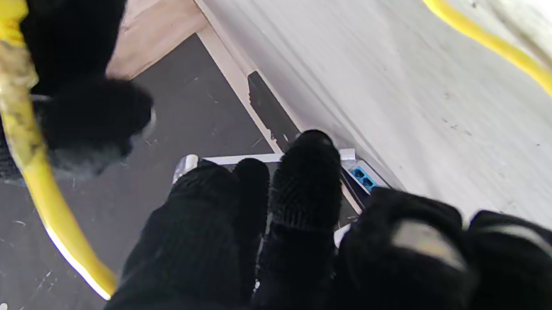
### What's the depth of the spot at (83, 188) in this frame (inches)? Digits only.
26.8

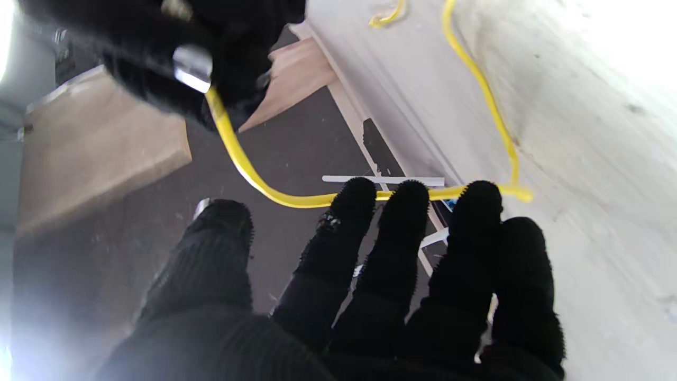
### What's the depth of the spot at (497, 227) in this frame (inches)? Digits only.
4.5

